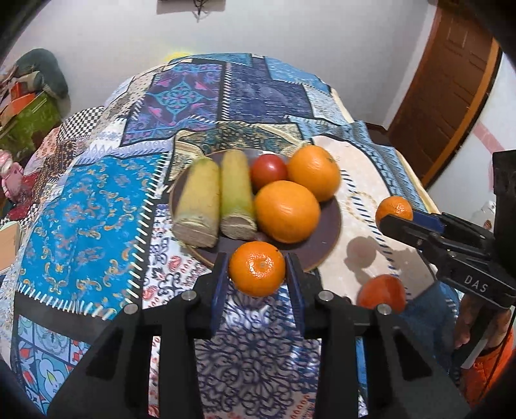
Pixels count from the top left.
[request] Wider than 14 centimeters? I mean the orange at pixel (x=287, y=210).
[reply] no
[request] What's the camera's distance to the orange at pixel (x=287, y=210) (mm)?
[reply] 171 millimeters
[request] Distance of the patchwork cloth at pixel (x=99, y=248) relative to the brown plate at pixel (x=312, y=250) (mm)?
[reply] 224 millimeters
